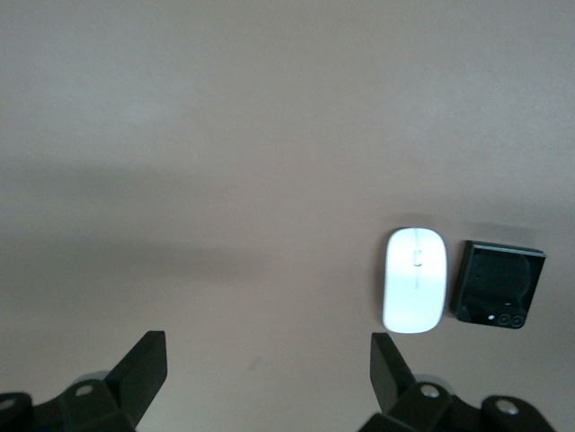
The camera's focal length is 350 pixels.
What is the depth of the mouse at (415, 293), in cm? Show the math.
Actual span ~ 10.7 cm
Edge pixels: (415, 228), (415, 333)
Span in the image = 333 - 228 = 105 px
Depth = focal length * actual span / span in the image = 350 * 10.7 / 105 = 35.7 cm
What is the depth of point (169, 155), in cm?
34.2
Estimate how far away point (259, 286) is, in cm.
36.6
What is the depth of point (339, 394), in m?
0.389
